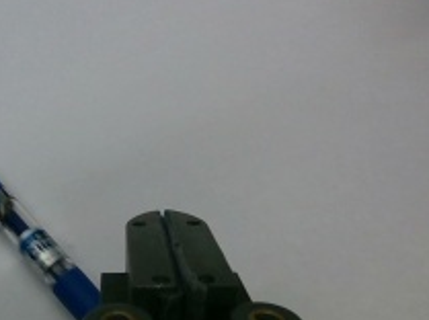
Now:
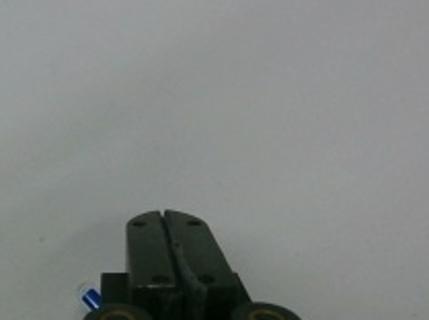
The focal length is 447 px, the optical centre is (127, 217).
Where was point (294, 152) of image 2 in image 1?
[75, 72]
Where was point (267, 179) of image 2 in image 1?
[55, 84]
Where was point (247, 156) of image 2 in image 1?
[47, 73]
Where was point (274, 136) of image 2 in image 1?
[65, 64]
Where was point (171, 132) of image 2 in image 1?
[6, 59]
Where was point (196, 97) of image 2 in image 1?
[25, 43]
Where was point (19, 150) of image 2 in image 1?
out of view
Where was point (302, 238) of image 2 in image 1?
[67, 112]
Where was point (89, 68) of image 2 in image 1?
out of view
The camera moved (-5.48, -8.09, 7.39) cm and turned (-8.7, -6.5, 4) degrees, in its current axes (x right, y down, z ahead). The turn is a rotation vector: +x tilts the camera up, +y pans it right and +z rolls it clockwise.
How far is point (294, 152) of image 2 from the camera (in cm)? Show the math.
Match in image 1: (75, 72)
Lens distortion: small
With the camera's turn undone = (75, 72) rotated by (8.7, 6.5, -4) degrees = (111, -3)
Parallax in x = 111 - 294 = -183 px
Pixels from centre = 111 - 127 = -16 px
Depth = (focal length × move right - pixels from centre × move ahead) / parallax = (447 × (-5.48) - (-16) × 7.39) / (-183) = (-2449.56 - (-118.24)) / (-183) = -2331.32 / (-183) = 12.7 cm
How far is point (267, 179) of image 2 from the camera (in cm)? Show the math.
Match in image 1: (55, 84)
Lens distortion: small
With the camera's turn undone = (55, 84) rotated by (8.7, 6.5, -4) degrees = (92, 12)
Parallax in x = 92 - 267 = -175 px
Pixels from centre = 92 - 127 = -35 px
Depth = (focal length × move right - pixels from centre × move ahead) / parallax = (447 × (-5.48) - (-35) × 7.39) / (-175) = (-2449.56 - (-258.65)) / (-175) = -2190.91 / (-175) = 12.5 cm
